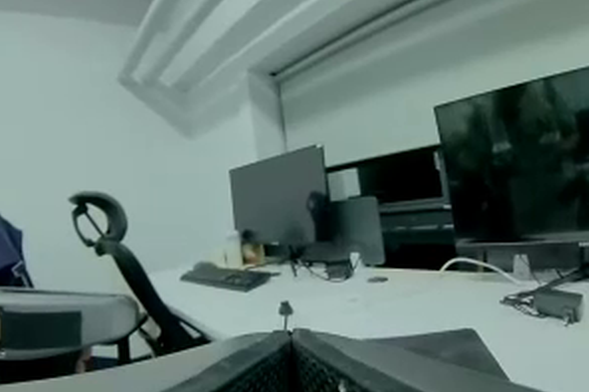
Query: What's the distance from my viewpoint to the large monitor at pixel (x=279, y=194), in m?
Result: Roughly 1.186 meters from the viewpoint.
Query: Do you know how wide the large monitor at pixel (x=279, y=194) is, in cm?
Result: Maybe 35.3 centimeters.
